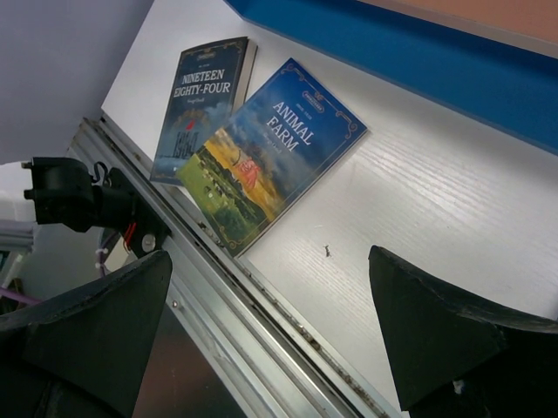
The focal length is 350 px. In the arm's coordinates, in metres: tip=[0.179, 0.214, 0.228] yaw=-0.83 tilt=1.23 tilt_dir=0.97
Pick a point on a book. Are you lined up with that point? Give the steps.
Book: pixel (291, 131)
Spot straight below the gripper: (400, 284)
Error right in the picture ~ -0.096 m
Error up in the picture ~ 0.174 m
Picture right, in the arm's axes = (cos(yaw), sin(yaw)) = (cos(-0.83), sin(-0.83)) = (0.675, -0.738)
Picture up, in the arm's axes = (-sin(yaw), cos(yaw)) = (0.738, 0.675)
Move = error right * picture right + error up * picture up = -0.096 * (0.675, -0.738) + 0.174 * (0.738, 0.675) = (0.064, 0.188) m
Goal = tip + move = (0.179, 0.214) + (0.064, 0.188) = (0.243, 0.402) m
Distance to move = sqrt(0.064**2 + 0.188**2) = 0.199 m
Lined up (within 0.02 m)? 0.199 >= 0.02, so no
